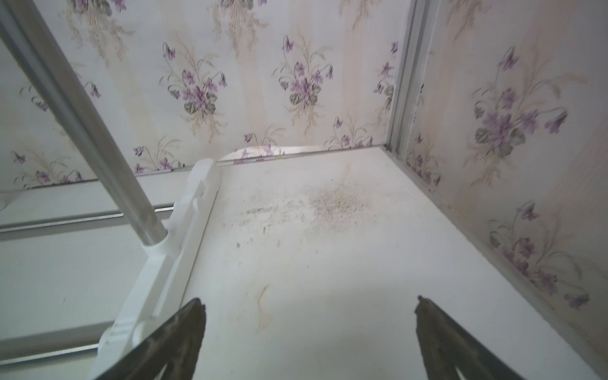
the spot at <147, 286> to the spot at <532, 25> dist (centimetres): 48.4
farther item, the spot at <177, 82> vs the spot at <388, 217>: spot at <177, 82>
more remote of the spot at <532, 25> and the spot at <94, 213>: spot at <94, 213>
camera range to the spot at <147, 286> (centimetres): 19.6
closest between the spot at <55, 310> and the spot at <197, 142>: spot at <55, 310>
